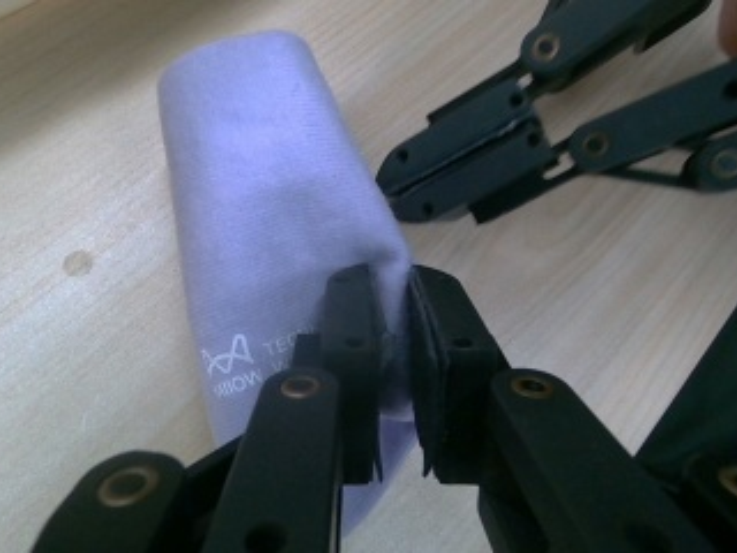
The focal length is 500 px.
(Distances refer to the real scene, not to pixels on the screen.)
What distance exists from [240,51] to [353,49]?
2.82 inches

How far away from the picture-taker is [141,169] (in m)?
0.12

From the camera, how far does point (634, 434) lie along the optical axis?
16.4 cm

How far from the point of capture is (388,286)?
93mm

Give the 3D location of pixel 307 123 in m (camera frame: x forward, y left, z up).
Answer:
(0.086, 0.011, 0.026)

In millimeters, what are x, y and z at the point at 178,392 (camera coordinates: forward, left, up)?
(120, 47, -28)

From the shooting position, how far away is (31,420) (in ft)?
0.36

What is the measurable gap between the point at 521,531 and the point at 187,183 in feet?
0.24

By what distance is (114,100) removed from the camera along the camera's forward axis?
0.401 ft

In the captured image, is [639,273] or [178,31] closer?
[178,31]

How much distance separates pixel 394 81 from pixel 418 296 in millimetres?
86

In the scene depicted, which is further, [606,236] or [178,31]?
[606,236]

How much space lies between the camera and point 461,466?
3.00 inches

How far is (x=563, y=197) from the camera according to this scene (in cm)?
16.6

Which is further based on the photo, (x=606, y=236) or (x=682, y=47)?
(x=682, y=47)

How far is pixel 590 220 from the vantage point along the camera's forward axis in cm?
16.8

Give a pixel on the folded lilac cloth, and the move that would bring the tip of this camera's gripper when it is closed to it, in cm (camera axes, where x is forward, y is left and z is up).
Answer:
(277, 220), offset (-3.0, 1.9, 1.7)
